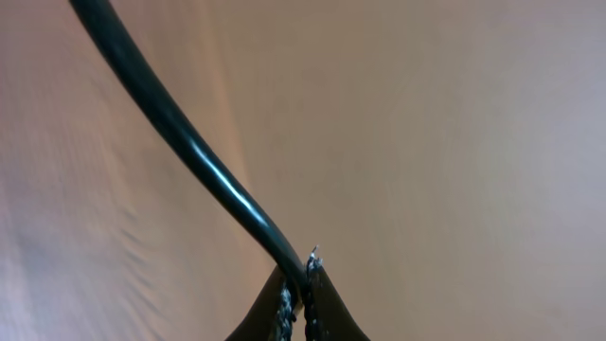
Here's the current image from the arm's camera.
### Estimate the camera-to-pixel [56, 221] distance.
roughly 32.3 cm

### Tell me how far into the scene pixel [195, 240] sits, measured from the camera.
roughly 48.3 cm

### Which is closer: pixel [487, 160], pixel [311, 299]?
pixel [311, 299]

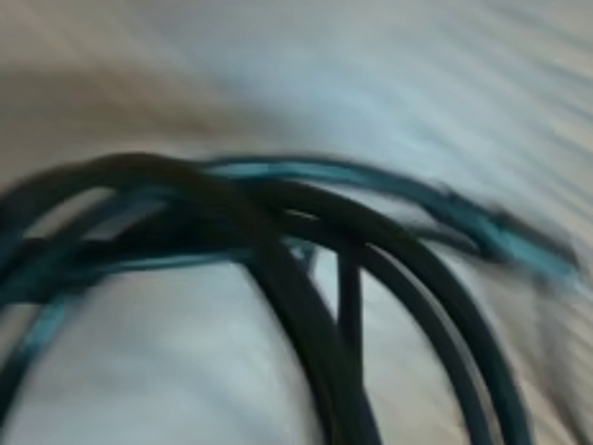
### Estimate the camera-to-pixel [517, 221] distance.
roughly 30.5 cm

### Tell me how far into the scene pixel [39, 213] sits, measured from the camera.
roughly 26.9 cm

